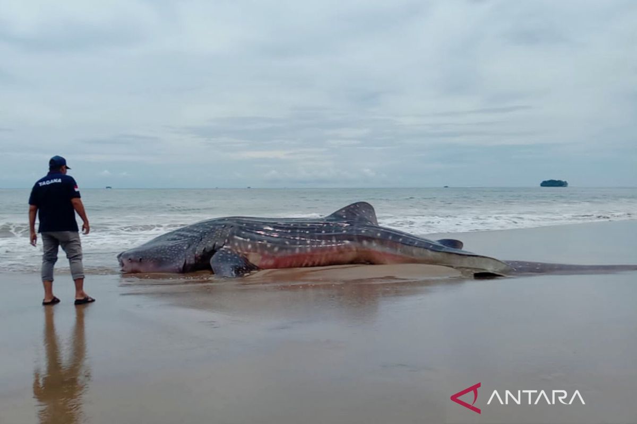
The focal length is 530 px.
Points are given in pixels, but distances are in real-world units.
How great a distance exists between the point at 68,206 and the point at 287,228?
11.1ft

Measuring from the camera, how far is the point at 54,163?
6.09 meters

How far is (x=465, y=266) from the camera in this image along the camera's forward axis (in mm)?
7234

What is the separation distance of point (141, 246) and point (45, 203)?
106 inches

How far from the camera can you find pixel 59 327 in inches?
179

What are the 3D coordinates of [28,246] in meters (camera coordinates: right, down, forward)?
(-6.30, 0.76, 11.59)

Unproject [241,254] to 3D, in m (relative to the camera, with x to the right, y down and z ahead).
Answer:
(-1.17, 0.65, 8.10)

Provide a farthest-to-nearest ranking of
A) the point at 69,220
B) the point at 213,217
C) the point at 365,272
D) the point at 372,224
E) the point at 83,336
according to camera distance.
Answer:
the point at 213,217 → the point at 372,224 → the point at 365,272 → the point at 69,220 → the point at 83,336

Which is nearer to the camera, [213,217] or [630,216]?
[630,216]

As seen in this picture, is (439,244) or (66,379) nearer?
(66,379)

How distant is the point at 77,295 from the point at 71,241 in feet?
2.35

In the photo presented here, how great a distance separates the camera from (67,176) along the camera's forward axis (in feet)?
19.6

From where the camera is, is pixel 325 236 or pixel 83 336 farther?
pixel 325 236

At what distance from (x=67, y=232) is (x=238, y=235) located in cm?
274

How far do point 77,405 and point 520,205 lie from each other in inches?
1243

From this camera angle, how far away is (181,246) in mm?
8297

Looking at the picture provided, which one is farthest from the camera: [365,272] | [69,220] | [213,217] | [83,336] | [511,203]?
[511,203]

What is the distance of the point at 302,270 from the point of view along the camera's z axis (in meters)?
7.93

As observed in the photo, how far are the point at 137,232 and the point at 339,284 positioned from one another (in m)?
10.5

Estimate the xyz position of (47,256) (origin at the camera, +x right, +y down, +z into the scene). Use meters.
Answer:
(-3.04, 0.50, 5.98)

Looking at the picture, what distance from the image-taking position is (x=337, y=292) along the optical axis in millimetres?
5883

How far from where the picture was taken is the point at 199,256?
322 inches

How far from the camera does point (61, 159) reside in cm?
618
